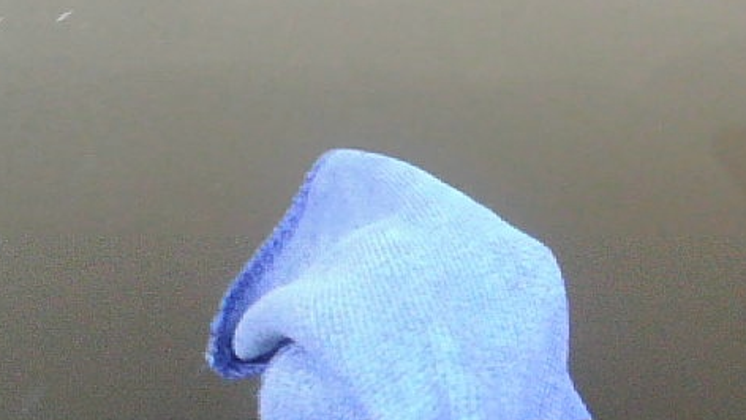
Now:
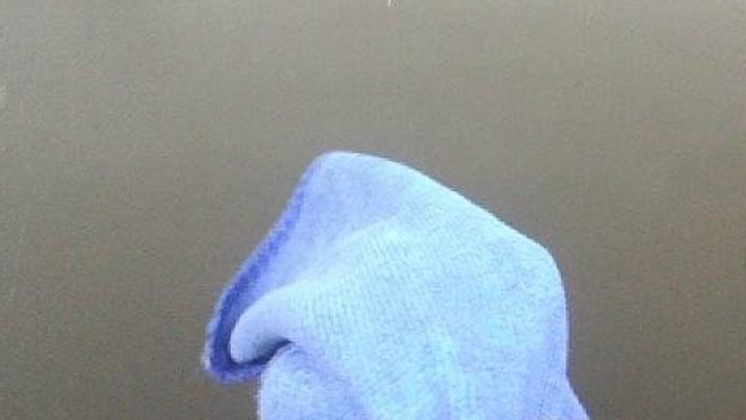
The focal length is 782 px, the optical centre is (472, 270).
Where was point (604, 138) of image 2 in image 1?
[591, 50]
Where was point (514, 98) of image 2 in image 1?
[511, 20]
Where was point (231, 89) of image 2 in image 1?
[262, 13]
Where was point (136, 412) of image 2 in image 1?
[204, 251]
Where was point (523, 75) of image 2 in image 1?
[519, 1]
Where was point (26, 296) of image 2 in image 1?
[103, 168]
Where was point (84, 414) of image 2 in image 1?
[161, 253]
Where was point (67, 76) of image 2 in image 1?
[118, 3]
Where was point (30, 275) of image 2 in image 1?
[105, 154]
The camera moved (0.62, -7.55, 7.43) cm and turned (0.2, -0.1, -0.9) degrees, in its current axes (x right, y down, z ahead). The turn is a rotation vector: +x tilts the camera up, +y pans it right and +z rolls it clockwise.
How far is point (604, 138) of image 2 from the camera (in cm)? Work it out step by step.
Same point in image 1: (591, 50)
Lens distortion: small
Without the rotation = (591, 50) rotated by (-0.2, 0.1, 0.9) degrees = (596, 55)
Shift in y = 55 - 138 = -83 px
Pixels from centre = 55 - 270 = -215 px
Depth = (focal length * move down - pixels from centre * move ahead) / shift = (782 * (-7.55) - (-215) * 7.43) / (-83) = (-5904.1 - (-1597.45)) / (-83) = -4306.65 / (-83) = 51.9 cm
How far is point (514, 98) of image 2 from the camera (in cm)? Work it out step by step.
Same point in image 1: (511, 20)
Lens distortion: small
Without the rotation = (511, 20) rotated by (-0.2, 0.1, 0.9) degrees = (516, 24)
Shift in y = 24 - 98 = -74 px
Pixels from centre = 24 - 270 = -246 px
Depth = (focal length * move down - pixels from centre * move ahead) / shift = (782 * (-7.55) - (-246) * 7.43) / (-74) = (-5904.1 - (-1827.78)) / (-74) = -4076.32 / (-74) = 55.1 cm
